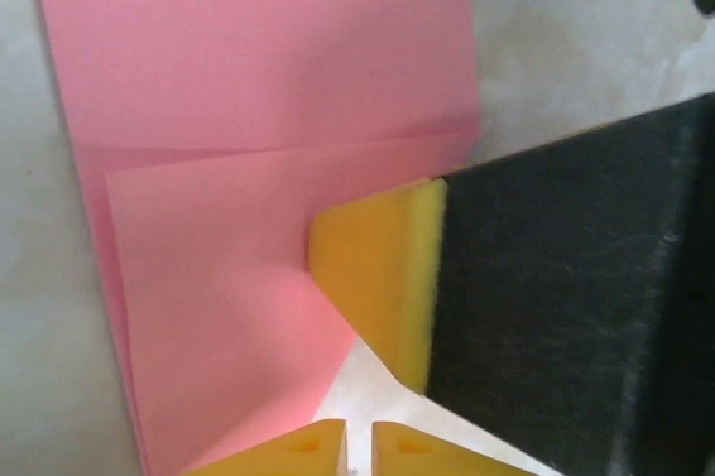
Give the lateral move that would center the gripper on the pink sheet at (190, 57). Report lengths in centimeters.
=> 3.1 cm to the left
